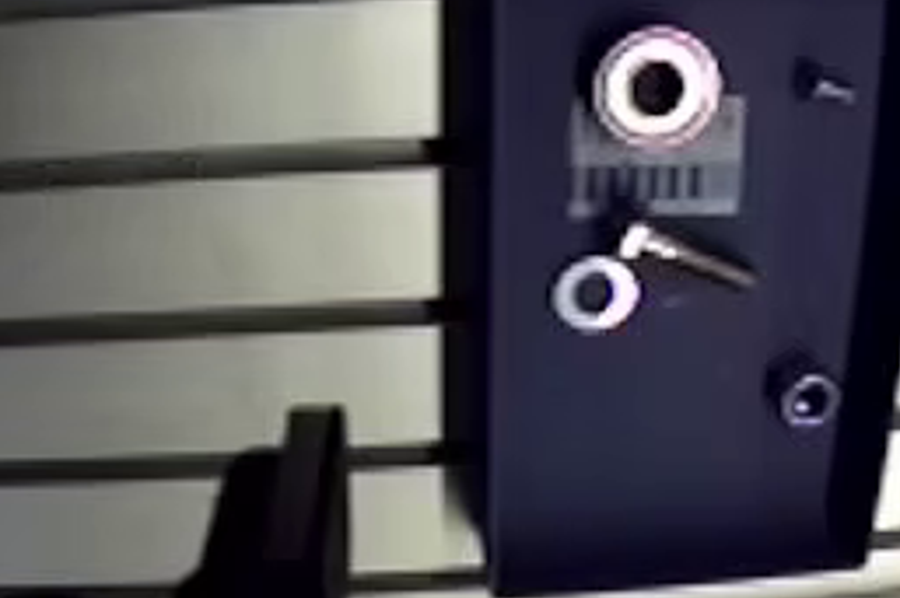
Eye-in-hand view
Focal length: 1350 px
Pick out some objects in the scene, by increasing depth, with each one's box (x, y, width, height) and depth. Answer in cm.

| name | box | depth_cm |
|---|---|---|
| metal bearing ring | [592, 24, 129, 126] | 36.8 |
| silver bolt | [616, 220, 140, 70] | 37.3 |
| metal bearing ring | [550, 255, 94, 81] | 39.4 |
| metal nut | [767, 357, 77, 73] | 41.0 |

